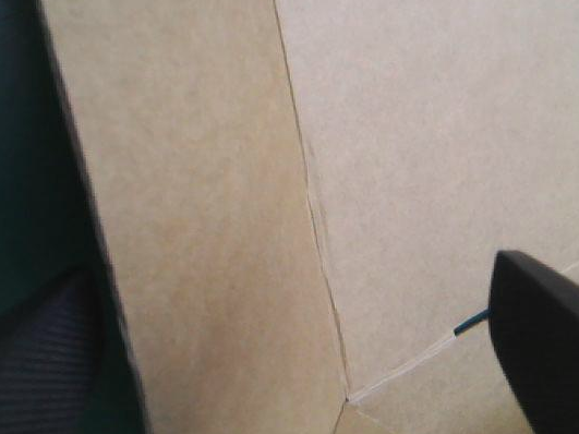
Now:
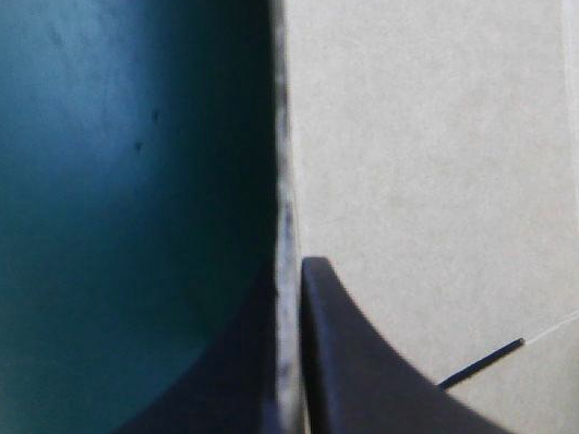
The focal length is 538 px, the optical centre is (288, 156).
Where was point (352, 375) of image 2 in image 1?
on the gripper
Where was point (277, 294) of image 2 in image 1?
on the gripper
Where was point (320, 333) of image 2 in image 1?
on the gripper
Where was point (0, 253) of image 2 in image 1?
out of view
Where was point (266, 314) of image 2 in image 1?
on the gripper
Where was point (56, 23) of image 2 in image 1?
out of view
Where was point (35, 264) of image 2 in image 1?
out of view
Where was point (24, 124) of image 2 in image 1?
out of view
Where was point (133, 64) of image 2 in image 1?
out of view
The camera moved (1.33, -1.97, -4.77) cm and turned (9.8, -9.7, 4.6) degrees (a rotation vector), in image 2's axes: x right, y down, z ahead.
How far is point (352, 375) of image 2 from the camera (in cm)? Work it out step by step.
In image 1: it moves with the camera, so can't triangulate
Estimated depth ≈ 7.2 cm
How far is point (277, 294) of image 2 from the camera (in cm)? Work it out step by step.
In image 1: it moves with the camera, so can't triangulate
Estimated depth ≈ 9.8 cm
